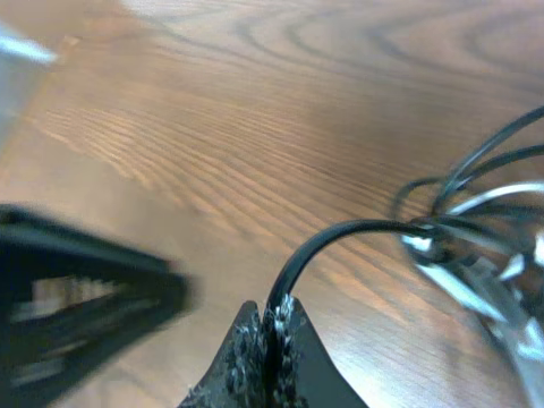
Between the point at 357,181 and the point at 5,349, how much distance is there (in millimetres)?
282

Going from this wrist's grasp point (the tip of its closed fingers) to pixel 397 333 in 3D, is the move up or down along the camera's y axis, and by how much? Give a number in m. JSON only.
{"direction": "down", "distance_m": 0.062}

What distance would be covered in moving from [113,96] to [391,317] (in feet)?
1.828

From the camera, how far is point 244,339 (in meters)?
0.072

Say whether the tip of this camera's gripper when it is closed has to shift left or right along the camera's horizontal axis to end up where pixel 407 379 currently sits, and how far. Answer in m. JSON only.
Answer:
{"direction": "right", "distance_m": 0.099}

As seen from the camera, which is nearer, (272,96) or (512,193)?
(512,193)

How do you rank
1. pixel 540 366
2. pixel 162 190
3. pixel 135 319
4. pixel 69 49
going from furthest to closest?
1. pixel 69 49
2. pixel 162 190
3. pixel 540 366
4. pixel 135 319

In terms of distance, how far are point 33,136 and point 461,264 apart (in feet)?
2.631

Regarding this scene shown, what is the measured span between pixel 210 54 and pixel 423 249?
1.276 ft

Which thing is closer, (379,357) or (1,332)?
(1,332)

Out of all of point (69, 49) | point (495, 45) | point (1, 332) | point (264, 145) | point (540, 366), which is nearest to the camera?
point (1, 332)

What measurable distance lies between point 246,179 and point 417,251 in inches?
7.53

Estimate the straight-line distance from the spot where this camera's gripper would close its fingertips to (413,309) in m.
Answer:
0.216

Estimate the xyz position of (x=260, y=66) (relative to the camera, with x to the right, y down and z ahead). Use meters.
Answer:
(-0.015, -0.169, 0.450)

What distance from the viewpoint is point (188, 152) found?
1.527 ft

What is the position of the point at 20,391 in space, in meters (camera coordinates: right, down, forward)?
(-0.079, 0.059, 0.113)

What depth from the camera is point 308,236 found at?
1.118ft

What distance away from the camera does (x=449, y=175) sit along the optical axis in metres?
0.295

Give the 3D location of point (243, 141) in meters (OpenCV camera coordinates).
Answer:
(-0.034, -0.072, 0.424)

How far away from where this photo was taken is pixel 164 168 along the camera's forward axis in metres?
0.480

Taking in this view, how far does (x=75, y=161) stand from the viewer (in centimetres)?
61.1

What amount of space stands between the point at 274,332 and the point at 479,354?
0.759 ft

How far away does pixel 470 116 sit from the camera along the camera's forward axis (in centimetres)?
30.2

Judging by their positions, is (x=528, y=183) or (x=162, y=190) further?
(x=162, y=190)

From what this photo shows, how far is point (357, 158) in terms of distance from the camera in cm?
34.2

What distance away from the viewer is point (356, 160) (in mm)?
341

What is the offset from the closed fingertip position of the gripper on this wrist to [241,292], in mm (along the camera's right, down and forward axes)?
(-26, 52, 263)
